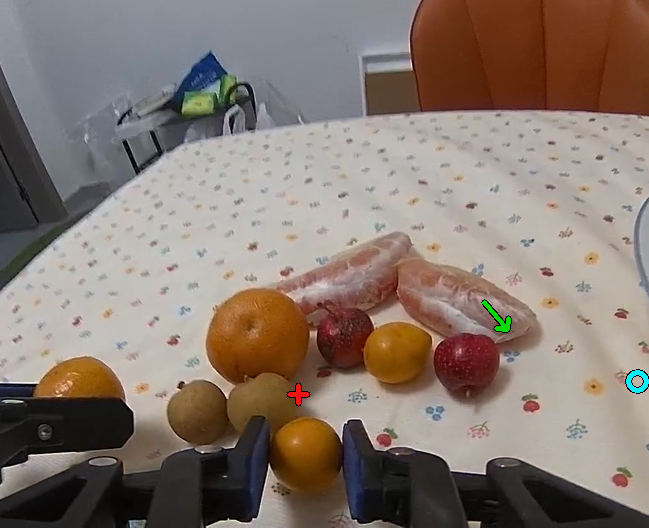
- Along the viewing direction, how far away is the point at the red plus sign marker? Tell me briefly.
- Depth: 7.9 inches.
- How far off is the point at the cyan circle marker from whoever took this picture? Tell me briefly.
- About 6.3 inches.
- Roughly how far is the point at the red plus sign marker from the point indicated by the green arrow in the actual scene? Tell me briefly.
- My estimate is 3.6 inches.
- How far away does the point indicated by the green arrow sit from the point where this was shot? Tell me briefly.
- I'd estimate 7.4 inches.
